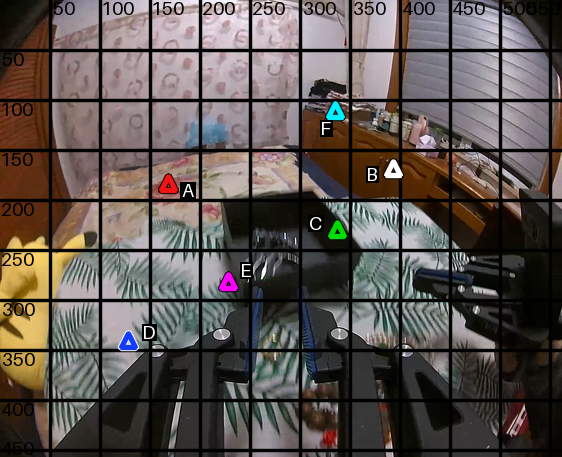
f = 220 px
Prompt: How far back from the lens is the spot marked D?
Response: 0.164 m.

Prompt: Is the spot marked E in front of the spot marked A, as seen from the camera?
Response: Yes.

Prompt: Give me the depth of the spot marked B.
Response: 1.234 m.

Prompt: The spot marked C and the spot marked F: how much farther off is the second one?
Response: 1.326 m.

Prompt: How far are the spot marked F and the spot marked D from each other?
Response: 1.965 m.

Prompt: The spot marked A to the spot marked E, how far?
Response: 0.978 m.

